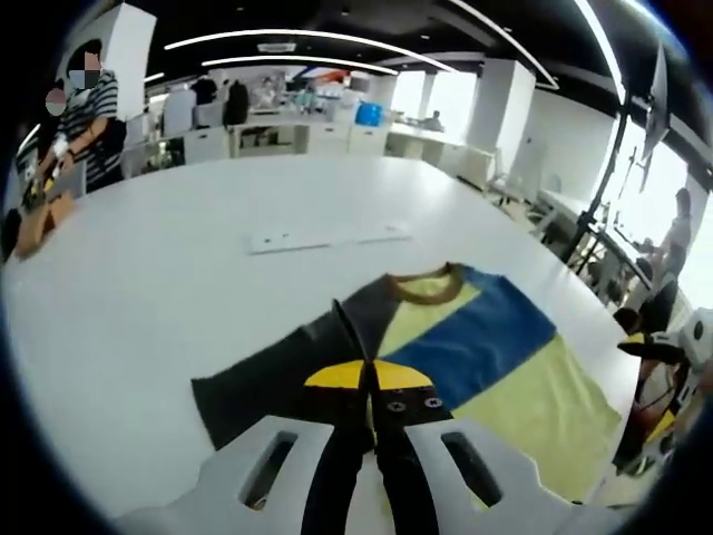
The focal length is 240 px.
Can you tell how far point (285, 240) is from the camera in millimetres? -> 376 mm
Estimate depth: point (271, 177). (Unit: millimetres) -> 601 mm
Depth reading at point (341, 215) in millimetres? -> 470 mm
Point (313, 417) and point (240, 104): how much farther off is the second one in millimetres? -> 1377 mm
Now find how far point (271, 177) is from point (341, 215). (Unit: millimetres) -> 294 mm
